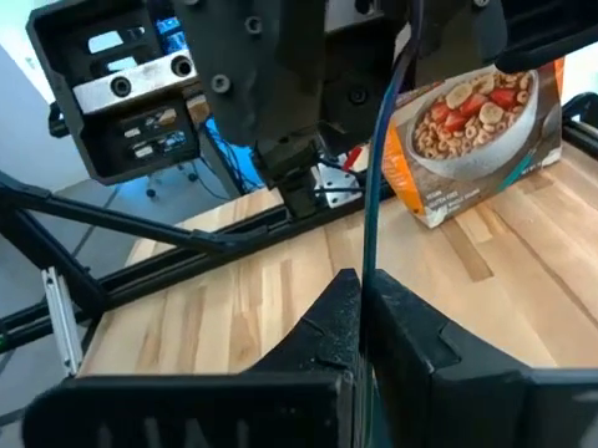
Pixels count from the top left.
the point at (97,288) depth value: 63.6 centimetres.
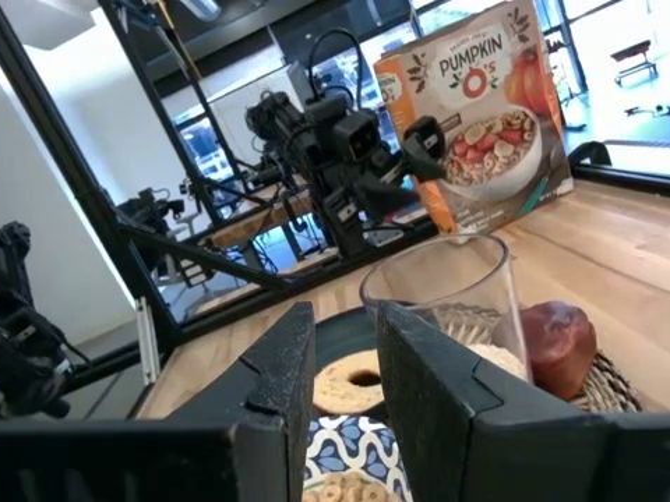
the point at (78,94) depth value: 349.4 centimetres.
